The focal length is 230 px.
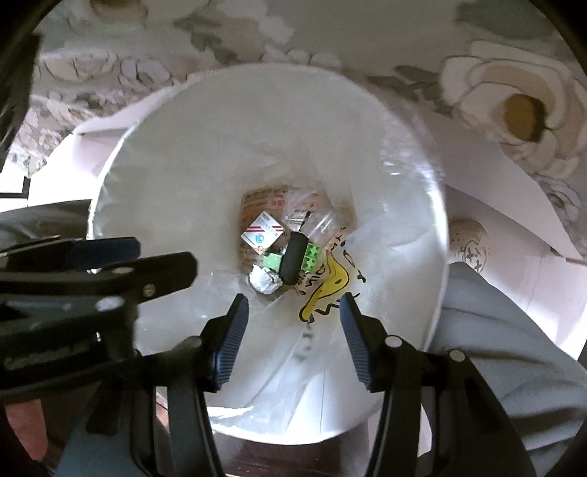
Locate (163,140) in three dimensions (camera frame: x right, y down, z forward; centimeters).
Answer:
(-9.9, -7.7, 13.3)

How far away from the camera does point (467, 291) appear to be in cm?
22.7

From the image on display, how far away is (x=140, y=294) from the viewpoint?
6.7 cm

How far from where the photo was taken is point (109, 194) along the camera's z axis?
13.1 cm

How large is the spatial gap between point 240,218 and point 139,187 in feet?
0.671

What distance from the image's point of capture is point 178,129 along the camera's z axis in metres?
0.130

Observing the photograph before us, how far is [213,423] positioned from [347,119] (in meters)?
0.211

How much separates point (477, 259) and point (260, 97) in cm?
38.7

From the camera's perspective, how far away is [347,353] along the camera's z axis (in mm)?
156

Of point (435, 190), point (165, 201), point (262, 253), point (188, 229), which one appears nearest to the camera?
point (435, 190)

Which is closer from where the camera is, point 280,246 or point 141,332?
point 141,332

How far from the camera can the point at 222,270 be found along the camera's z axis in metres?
0.305

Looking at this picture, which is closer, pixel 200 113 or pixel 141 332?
pixel 200 113

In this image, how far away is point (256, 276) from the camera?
0.334 m

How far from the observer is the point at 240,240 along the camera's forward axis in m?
0.366

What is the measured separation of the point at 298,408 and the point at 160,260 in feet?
0.446

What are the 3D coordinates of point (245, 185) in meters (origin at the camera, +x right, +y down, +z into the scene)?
(-0.069, -0.080, 0.296)
